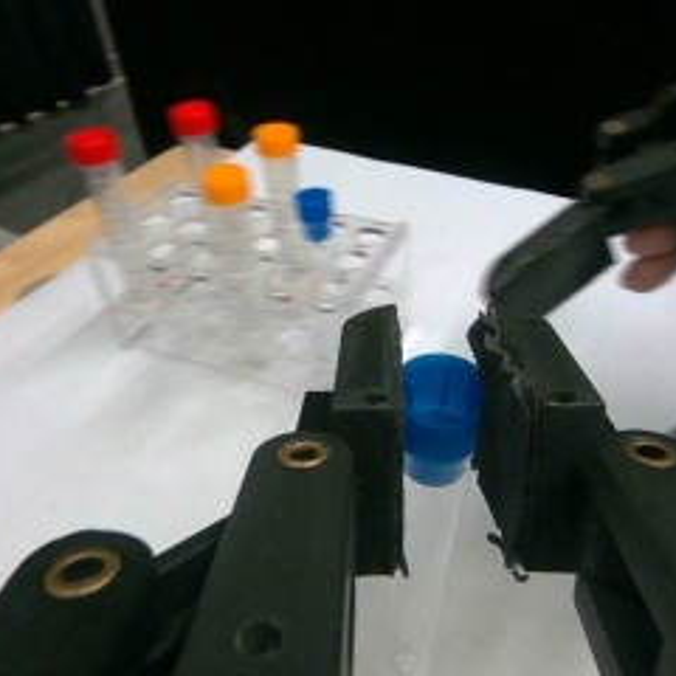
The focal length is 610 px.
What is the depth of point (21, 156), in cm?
199.3
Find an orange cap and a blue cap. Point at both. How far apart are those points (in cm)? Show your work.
Orange cap: at (277, 133), depth ~ 30.4 cm
Blue cap: at (443, 384), depth ~ 9.1 cm
Difference in the image plane ~ 12.5 cm
Depth difference = 30.4 - 9.1 = 21.3 cm
Distance = sqrt(difference in the image plane**2 + depth difference**2) = sqrt(12.5**2 + 21.3**2) = 24.7 cm
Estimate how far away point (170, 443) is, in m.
0.31
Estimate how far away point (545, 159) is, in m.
0.96
